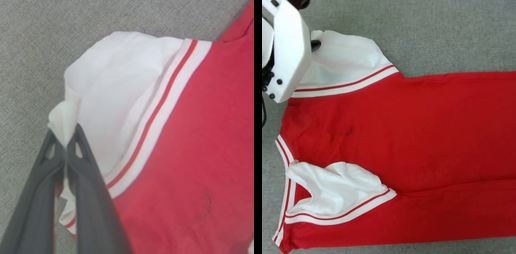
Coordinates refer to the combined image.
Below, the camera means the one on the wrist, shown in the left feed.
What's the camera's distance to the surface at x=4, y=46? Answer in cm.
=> 14.8 cm
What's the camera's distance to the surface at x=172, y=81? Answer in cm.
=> 17.0 cm
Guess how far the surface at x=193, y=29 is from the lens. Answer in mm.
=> 173 mm
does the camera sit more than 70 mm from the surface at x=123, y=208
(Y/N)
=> Y
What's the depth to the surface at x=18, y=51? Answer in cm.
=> 14.9 cm
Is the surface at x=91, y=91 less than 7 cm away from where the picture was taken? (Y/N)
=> N
